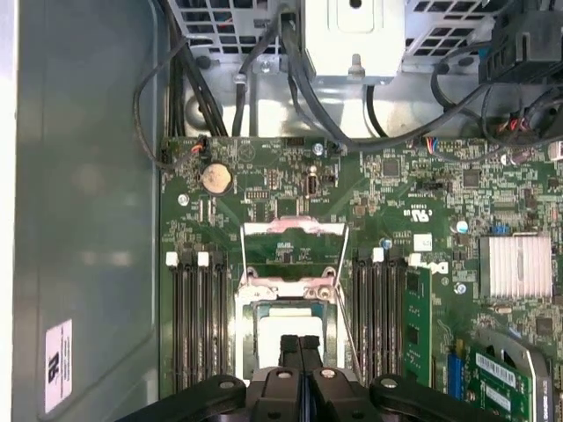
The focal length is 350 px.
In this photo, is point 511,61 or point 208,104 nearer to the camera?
point 511,61

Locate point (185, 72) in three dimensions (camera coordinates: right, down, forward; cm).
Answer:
(-7.0, -10.5, 25.6)

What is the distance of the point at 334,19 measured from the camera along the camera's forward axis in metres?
0.17

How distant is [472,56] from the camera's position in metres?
0.26

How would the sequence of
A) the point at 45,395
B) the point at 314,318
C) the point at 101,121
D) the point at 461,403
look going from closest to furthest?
the point at 461,403
the point at 45,395
the point at 101,121
the point at 314,318

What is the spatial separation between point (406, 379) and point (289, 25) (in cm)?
17.5

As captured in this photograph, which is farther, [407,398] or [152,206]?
[152,206]

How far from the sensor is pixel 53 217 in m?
0.13

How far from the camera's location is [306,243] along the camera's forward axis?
0.803ft

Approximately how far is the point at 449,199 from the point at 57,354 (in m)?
0.24

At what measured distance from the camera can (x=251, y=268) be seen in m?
0.24

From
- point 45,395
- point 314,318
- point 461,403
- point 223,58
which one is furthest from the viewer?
point 223,58

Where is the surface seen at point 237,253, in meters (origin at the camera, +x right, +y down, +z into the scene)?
(-0.029, 0.027, 0.244)

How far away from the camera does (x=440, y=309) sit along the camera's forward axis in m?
0.24

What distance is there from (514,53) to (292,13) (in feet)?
0.38

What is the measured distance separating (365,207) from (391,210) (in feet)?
0.06

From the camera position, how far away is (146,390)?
229 millimetres

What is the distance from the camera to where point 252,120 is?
262 mm

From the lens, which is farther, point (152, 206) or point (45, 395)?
point (152, 206)

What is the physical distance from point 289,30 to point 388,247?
0.486 feet

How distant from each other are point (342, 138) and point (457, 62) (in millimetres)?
129

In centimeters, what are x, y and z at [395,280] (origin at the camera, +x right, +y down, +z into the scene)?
(8.0, 4.6, 24.1)

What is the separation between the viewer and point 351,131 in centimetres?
26.1
